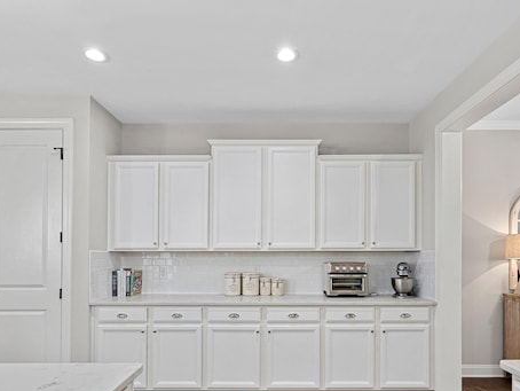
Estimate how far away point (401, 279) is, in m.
4.496
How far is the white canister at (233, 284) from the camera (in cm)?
463.3
